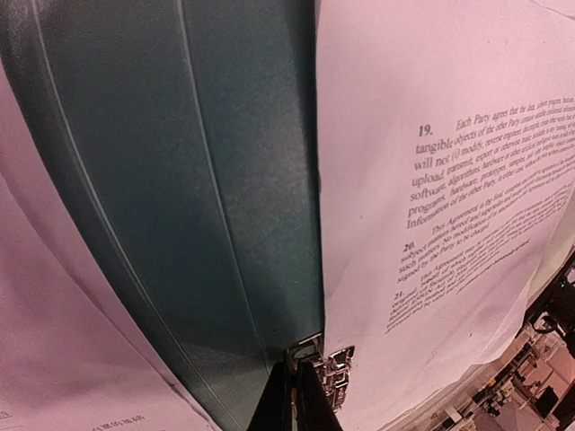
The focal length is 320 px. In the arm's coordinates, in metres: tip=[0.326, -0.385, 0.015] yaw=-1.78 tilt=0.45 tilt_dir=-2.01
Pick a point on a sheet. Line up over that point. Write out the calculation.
Sheet: pixel (446, 105)
Where the gripper would land: (286, 363)
Gap right in the picture ≈ 0.043 m
Gap up in the picture ≈ 0.079 m
Picture right, in the arm's axes = (cos(yaw), sin(yaw)) = (cos(-1.78), sin(-1.78)) = (-0.208, -0.978)
Picture up, in the arm's axes = (-sin(yaw), cos(yaw)) = (0.978, -0.208)
Move = gap right × picture right + gap up × picture up = 0.043 × (-0.208, -0.978) + 0.079 × (0.978, -0.208) = (0.068, -0.058) m
Target = tip + move = (0.326, -0.385) + (0.068, -0.058) = (0.394, -0.443) m
Distance to move = √(0.068² + (-0.058)²) = 0.089 m
Lined up to begin with (within 0.02 m)? 0.089 ≥ 0.02, so no
